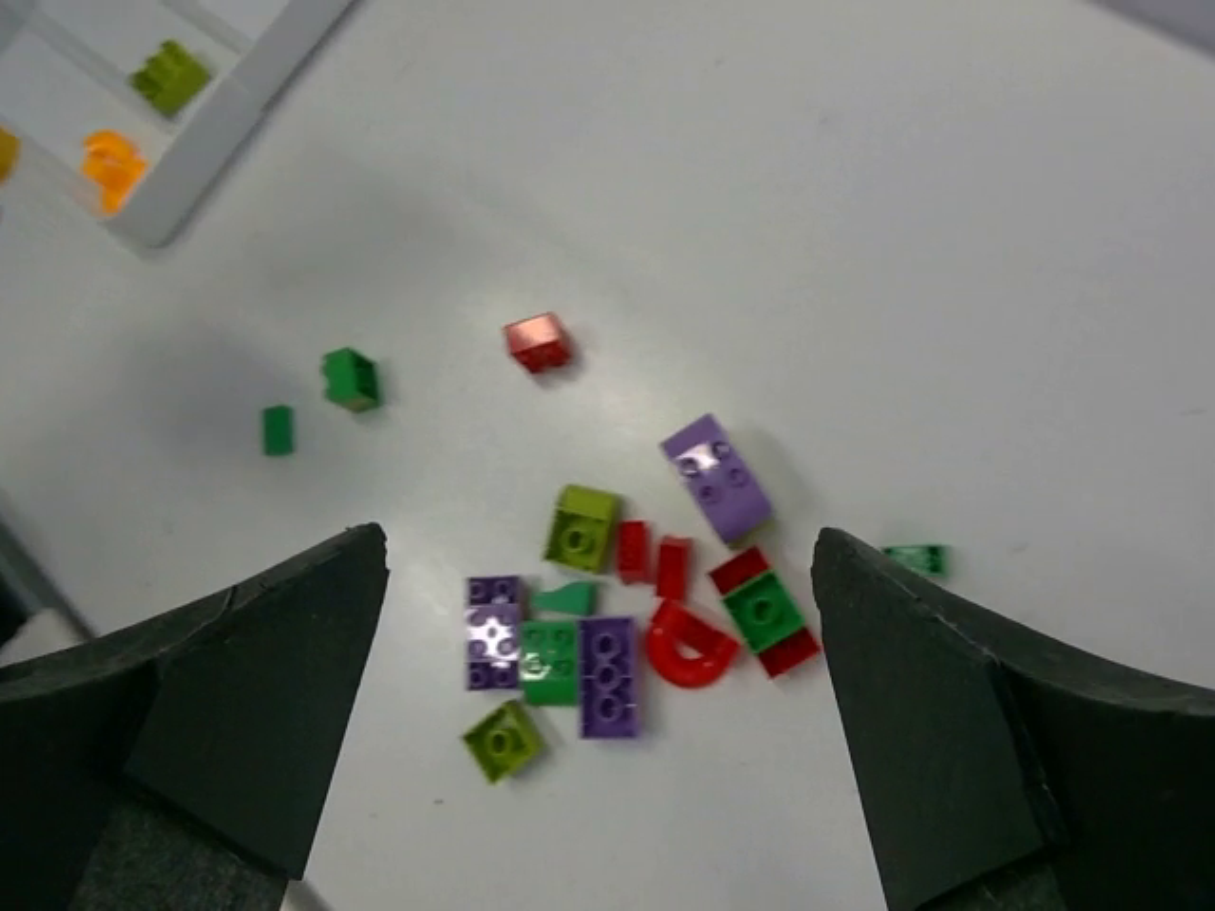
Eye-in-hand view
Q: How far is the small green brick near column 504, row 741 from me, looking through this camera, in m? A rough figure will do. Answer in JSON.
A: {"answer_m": 0.41}
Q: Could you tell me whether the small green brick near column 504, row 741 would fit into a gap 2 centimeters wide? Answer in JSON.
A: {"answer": false}
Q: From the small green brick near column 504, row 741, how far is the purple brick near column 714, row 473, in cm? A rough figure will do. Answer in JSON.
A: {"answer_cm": 19}
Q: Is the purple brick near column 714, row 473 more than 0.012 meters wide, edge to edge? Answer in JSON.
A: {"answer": true}
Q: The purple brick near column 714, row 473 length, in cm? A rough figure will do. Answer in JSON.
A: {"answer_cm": 6}
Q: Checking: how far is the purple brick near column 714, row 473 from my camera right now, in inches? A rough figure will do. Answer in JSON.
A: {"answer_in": 15}
